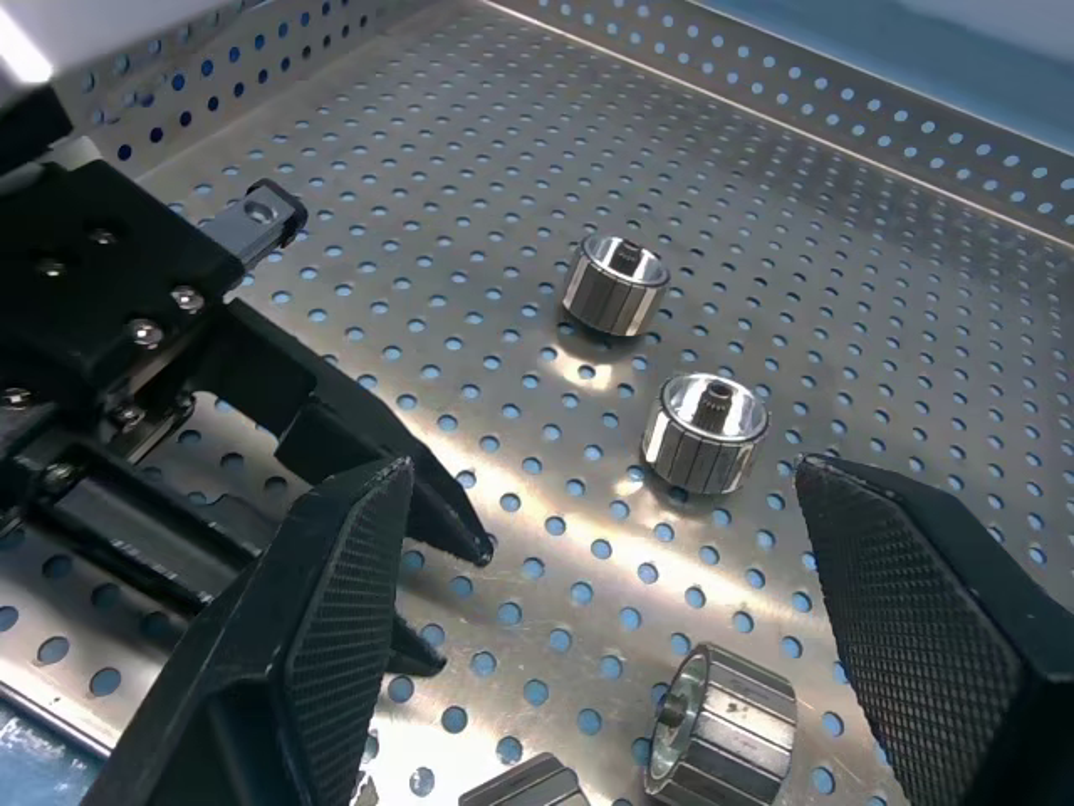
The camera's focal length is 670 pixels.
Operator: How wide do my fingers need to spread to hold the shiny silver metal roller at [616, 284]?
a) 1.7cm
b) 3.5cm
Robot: b
